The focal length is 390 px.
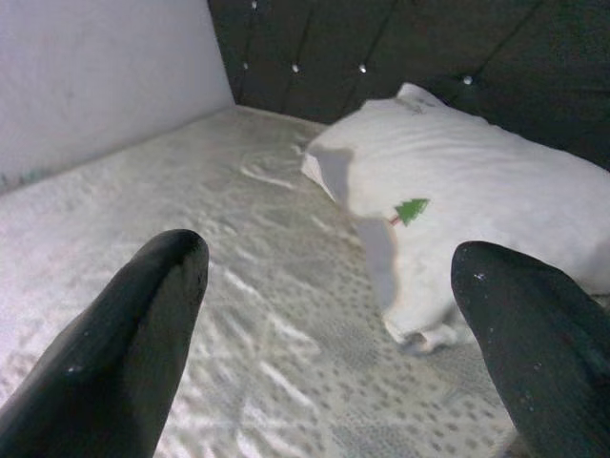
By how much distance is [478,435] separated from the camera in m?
0.392

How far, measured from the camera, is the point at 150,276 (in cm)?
7.5

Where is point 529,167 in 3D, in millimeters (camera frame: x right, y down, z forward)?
(292, -82, 517)

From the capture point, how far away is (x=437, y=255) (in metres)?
0.474

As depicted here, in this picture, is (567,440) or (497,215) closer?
(567,440)

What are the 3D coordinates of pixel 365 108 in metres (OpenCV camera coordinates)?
(0.119, -0.259, 0.833)

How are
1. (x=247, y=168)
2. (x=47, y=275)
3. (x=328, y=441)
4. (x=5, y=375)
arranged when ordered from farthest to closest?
(x=247, y=168) > (x=47, y=275) > (x=5, y=375) > (x=328, y=441)

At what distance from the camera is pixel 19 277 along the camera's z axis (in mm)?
753

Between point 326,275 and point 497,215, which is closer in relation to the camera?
point 497,215

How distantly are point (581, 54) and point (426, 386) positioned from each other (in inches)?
23.60

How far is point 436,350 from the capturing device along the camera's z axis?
48.1 cm

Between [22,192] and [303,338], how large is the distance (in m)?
1.035

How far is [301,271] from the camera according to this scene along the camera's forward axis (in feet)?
2.112

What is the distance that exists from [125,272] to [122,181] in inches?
43.43

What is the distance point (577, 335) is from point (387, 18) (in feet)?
3.087

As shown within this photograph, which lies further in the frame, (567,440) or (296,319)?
(296,319)

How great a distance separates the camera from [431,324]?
0.468 m

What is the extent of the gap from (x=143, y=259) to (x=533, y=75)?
82.0cm

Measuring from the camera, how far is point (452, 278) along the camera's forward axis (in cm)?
10.6

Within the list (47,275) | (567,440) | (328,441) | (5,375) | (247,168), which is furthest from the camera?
(247,168)

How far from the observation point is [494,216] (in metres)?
0.473

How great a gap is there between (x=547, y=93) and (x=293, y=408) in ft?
2.267

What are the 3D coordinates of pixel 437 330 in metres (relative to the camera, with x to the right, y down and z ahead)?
(0.155, 0.123, 0.472)
